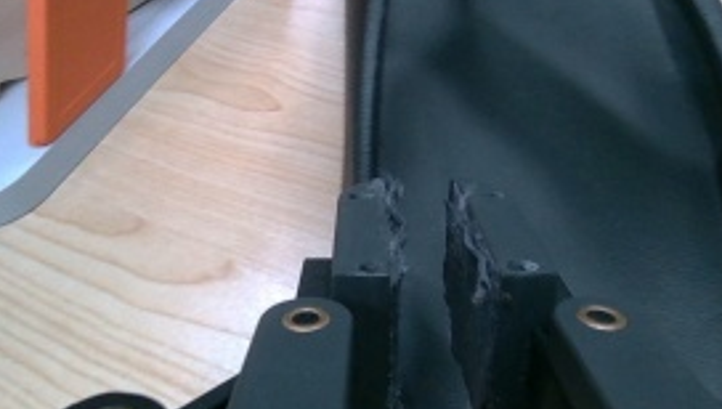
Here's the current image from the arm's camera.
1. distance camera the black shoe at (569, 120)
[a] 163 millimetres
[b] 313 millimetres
a
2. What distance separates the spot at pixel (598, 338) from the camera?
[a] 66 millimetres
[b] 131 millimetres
a
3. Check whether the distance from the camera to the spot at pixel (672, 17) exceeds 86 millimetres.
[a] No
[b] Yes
b
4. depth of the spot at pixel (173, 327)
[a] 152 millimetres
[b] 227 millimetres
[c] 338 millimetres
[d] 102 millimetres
a
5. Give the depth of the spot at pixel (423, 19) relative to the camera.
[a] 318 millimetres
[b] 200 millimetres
b
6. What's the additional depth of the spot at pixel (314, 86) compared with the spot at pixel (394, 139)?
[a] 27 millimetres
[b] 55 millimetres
a
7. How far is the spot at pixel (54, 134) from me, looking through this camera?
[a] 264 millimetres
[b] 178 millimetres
b
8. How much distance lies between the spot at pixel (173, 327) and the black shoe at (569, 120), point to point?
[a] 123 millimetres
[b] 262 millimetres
a
